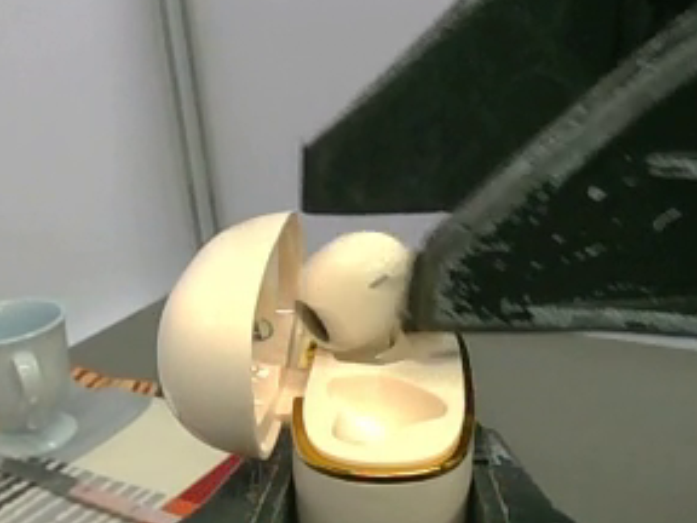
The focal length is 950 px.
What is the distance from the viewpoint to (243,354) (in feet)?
0.365

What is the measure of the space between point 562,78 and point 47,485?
0.542 metres

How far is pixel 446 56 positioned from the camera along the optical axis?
0.591 feet

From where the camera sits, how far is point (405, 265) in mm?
136

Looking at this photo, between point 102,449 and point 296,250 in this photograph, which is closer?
point 296,250

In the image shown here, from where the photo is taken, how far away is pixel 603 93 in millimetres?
128

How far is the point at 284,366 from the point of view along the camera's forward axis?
13.5 cm

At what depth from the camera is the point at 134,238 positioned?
984 millimetres

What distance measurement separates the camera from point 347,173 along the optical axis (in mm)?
181

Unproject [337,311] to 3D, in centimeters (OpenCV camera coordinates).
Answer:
(-0.1, 0.7, 13.1)

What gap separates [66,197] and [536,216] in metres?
0.832

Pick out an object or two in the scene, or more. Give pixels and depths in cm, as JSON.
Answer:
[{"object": "case", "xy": [376, 521], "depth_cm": 10.9}]

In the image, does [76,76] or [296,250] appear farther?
[76,76]

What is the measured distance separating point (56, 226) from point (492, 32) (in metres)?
0.774

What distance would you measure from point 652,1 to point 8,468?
1.941 feet

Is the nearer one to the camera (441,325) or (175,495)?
(441,325)

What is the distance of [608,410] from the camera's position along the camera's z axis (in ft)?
2.208

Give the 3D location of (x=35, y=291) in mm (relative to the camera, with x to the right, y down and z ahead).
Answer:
(-289, 29, 880)
